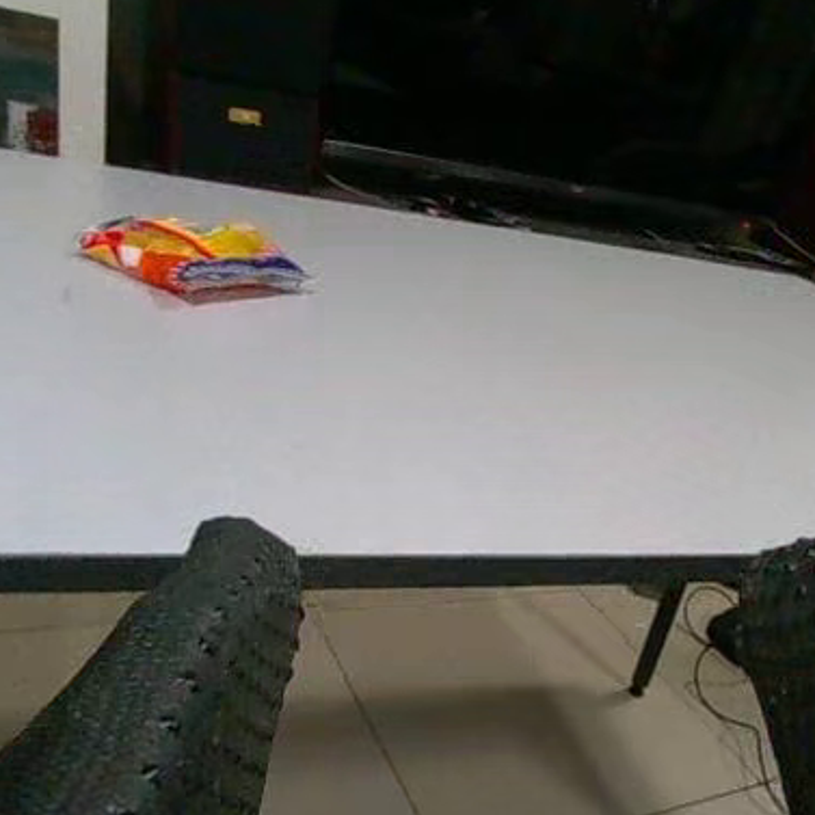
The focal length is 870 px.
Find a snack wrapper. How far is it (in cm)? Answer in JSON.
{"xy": [191, 260], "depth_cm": 52.5}
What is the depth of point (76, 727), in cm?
6.3
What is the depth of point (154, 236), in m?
0.553
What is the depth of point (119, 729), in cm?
6.3
